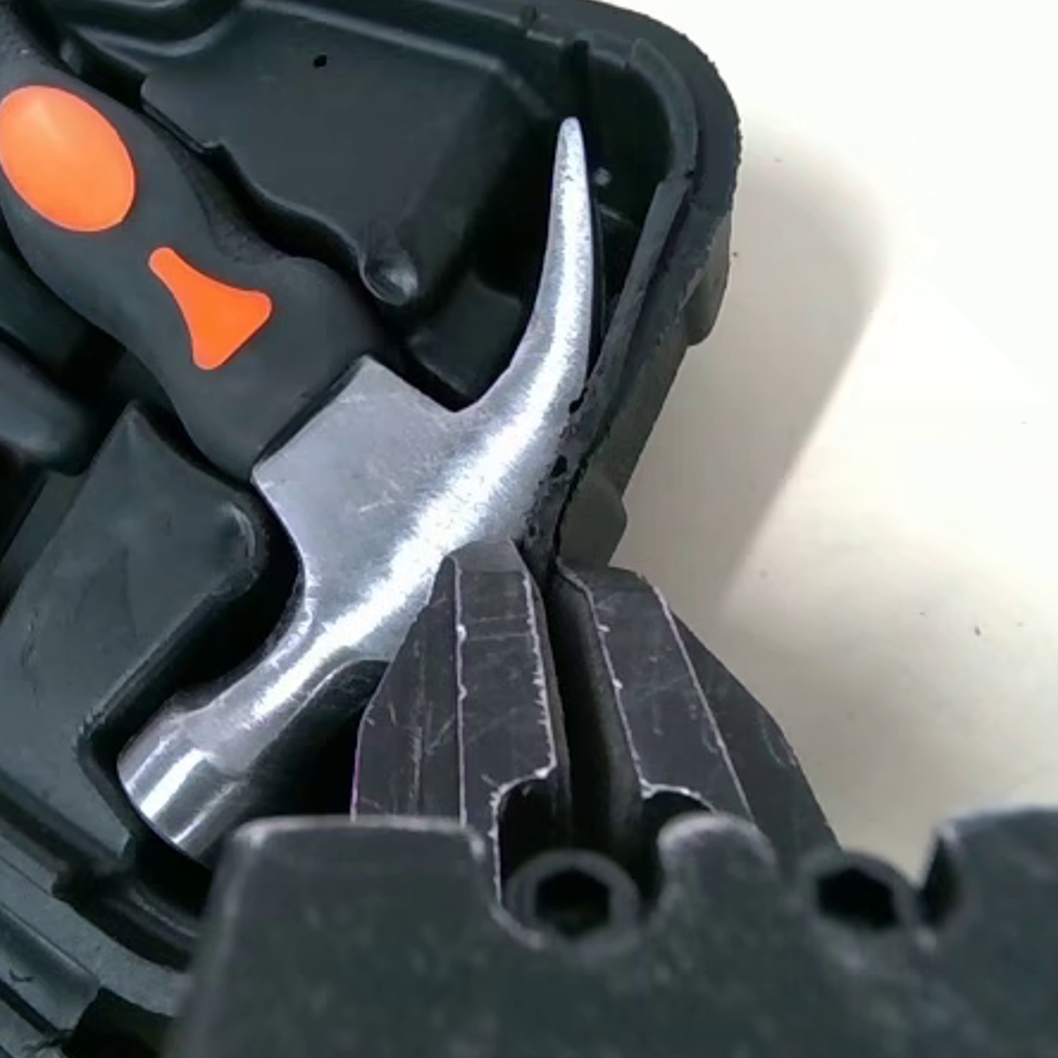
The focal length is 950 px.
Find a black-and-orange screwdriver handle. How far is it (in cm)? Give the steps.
Location: (127, 227)
Edge pixels: (60, 293), (191, 159)
Size in the image = √((191 − 60)² + (293 − 159)²) = 187 px
True size ≈ 2.9 cm
Depth = focal length × true size ÷ size in the image = 950 × 2.9 ÷ 187 = 14.7 cm
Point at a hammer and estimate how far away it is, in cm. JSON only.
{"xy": [380, 482], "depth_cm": 11.2}
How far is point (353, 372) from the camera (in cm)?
12.0
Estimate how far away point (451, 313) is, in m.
0.127
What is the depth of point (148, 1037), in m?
0.106
